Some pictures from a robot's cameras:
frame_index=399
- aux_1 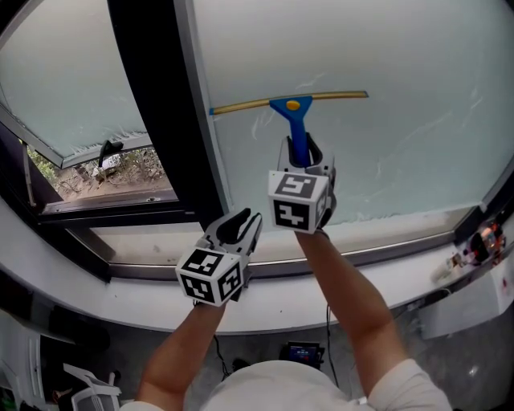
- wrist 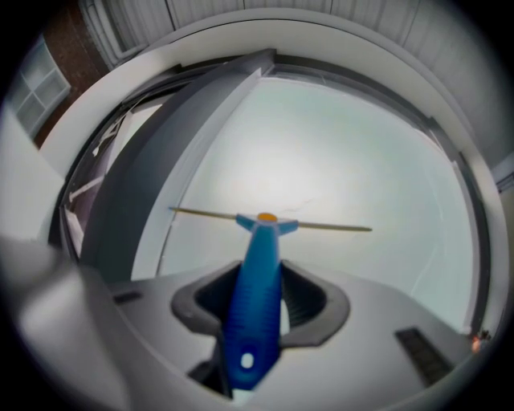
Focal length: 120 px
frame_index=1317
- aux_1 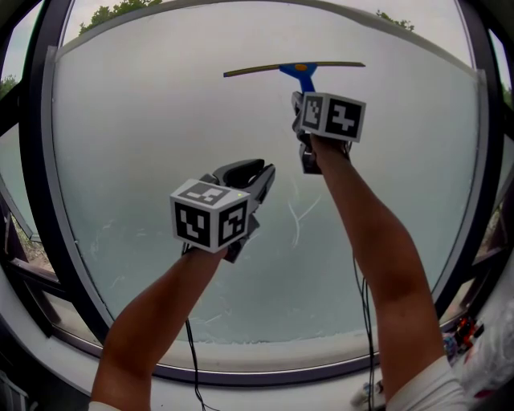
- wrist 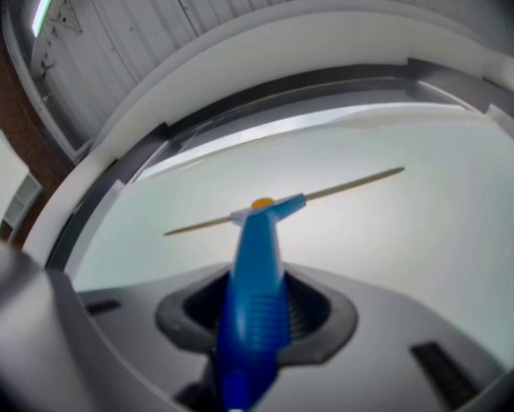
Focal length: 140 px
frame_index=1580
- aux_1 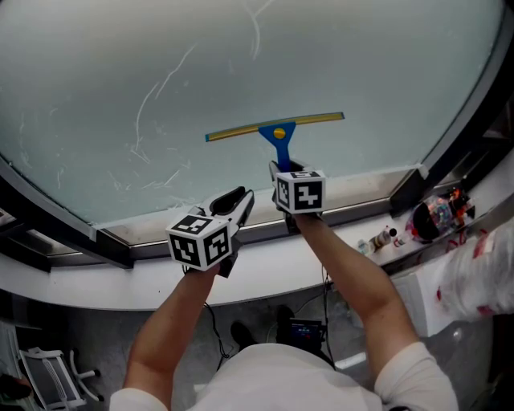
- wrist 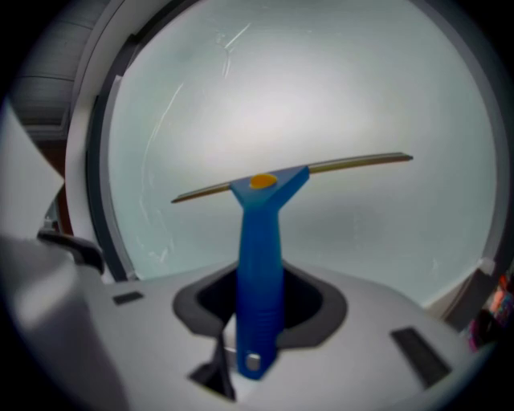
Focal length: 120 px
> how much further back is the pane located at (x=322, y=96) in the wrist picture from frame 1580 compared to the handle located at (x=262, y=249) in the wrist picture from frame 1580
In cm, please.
2.9 cm
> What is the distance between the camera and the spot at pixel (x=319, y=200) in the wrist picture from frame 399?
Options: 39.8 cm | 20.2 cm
20.2 cm
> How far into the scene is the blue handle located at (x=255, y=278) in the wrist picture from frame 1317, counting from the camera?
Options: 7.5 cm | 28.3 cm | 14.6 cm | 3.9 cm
7.5 cm
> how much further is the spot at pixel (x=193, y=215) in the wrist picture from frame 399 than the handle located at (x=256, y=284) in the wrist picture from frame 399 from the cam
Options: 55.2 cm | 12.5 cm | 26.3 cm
12.5 cm
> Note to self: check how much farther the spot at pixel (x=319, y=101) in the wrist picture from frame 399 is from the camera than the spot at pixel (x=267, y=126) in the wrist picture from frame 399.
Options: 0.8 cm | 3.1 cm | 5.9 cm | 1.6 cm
5.9 cm
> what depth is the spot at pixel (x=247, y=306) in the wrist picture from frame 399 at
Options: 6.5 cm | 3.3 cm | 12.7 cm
6.5 cm
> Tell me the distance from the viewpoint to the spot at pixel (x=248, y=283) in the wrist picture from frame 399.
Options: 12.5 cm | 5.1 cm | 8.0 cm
8.0 cm
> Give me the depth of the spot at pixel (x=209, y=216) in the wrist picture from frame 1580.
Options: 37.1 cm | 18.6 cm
18.6 cm
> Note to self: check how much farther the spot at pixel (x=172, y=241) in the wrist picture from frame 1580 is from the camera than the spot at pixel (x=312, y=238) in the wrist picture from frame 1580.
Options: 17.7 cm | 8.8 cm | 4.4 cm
8.8 cm
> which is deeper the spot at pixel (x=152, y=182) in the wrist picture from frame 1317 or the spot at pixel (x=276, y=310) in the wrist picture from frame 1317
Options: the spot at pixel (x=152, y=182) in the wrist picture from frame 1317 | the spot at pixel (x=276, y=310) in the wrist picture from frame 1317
the spot at pixel (x=152, y=182) in the wrist picture from frame 1317
